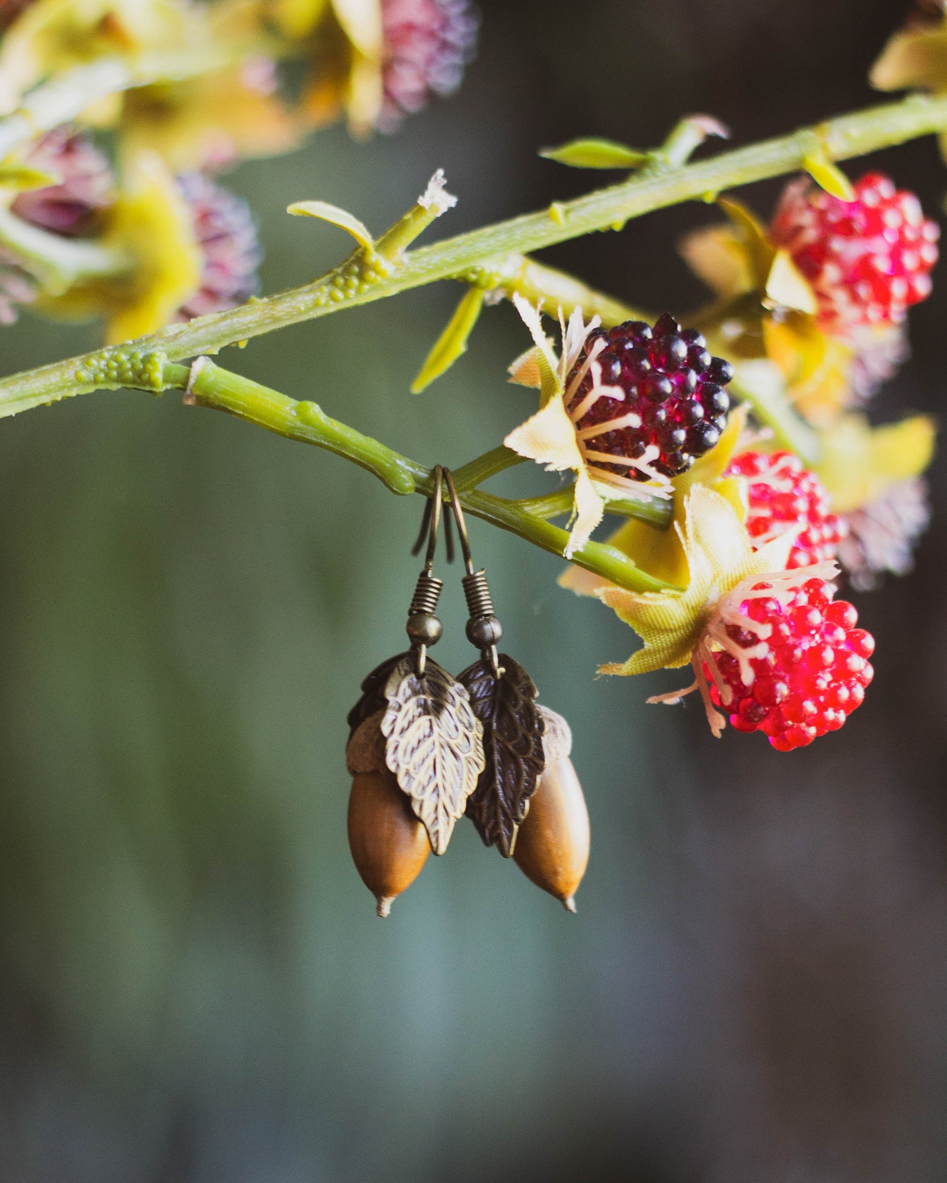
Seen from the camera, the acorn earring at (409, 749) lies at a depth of 10.9cm.
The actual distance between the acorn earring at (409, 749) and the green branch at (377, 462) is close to 2.6cm.
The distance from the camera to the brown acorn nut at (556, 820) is 11.4cm.
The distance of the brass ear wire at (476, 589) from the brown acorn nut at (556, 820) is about 2.3cm.
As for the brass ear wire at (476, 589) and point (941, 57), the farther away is point (941, 57).
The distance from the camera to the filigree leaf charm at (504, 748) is 11.6cm.
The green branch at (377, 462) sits 11.3cm from the camera.
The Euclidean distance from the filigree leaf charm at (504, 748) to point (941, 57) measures 9.7cm.
